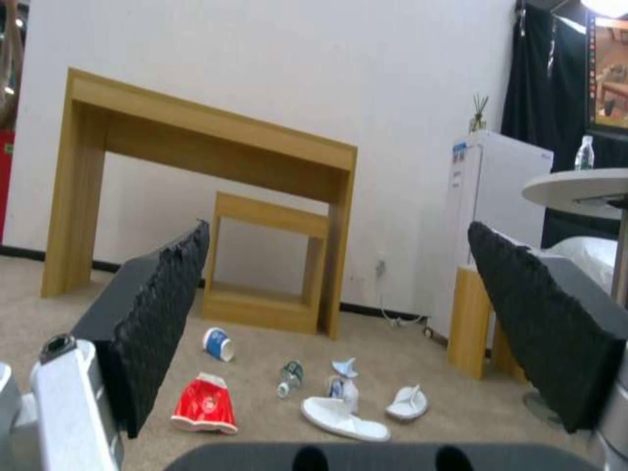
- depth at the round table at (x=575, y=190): 51 in
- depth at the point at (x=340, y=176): 73 in
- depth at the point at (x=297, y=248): 92 in
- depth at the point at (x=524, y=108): 105 in
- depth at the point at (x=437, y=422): 44 in
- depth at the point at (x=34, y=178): 77 in
